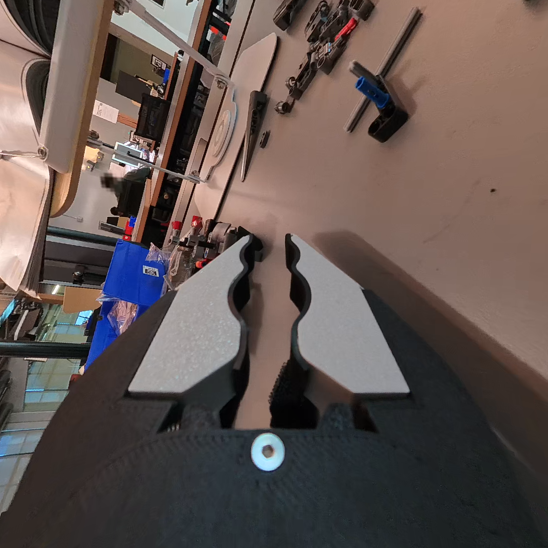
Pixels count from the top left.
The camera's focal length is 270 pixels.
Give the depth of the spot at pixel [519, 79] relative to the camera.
about 3.3 in
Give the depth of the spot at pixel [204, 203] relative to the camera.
about 15.1 in
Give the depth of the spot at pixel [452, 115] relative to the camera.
about 3.9 in
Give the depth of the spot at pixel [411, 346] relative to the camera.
about 3.0 in
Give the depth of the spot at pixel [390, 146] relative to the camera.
about 4.8 in
